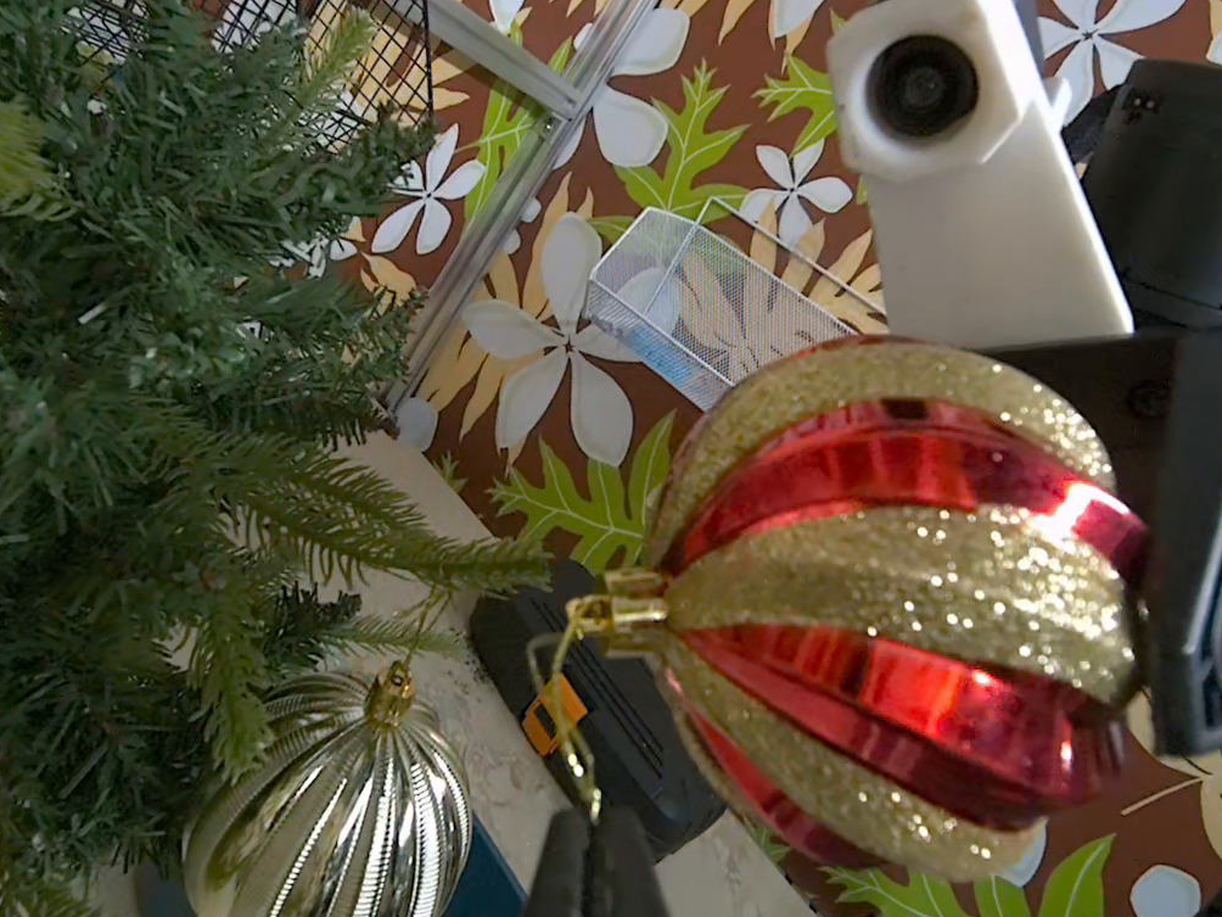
If the items were numbered upward starting from the bottom of the picture, which of the red-and-gold bauble seen at (895, 613) or the gold-and-white bauble seen at (331, 840) gets the larger number?
Answer: the red-and-gold bauble
If the red-and-gold bauble seen at (895, 613) were moved slightly rightward in the frame, would it get farther from the gold-and-white bauble seen at (331, 840) in the image?
Answer: yes
Which horizontal direction in the image must a gripper holding the gold-and-white bauble seen at (331, 840) go to deliver it to the red-and-gold bauble seen at (895, 613), right or left?
Answer: right
If the gold-and-white bauble seen at (331, 840) were moved to exactly where the red-and-gold bauble seen at (895, 613) is, would it look bigger in the photo?
Answer: yes
